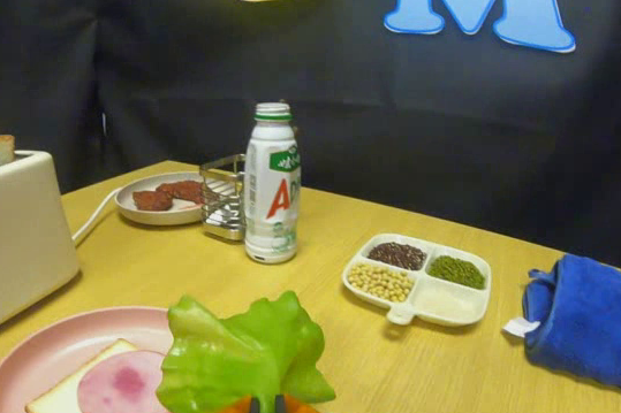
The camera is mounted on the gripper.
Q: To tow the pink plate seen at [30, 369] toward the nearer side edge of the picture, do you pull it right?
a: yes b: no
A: b
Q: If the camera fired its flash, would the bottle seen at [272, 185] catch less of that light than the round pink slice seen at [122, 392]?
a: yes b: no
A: a
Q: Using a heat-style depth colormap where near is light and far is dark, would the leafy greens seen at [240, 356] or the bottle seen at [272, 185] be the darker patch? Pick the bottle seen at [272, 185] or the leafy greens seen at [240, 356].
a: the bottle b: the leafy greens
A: a
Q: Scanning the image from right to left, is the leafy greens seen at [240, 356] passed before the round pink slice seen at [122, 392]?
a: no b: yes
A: b
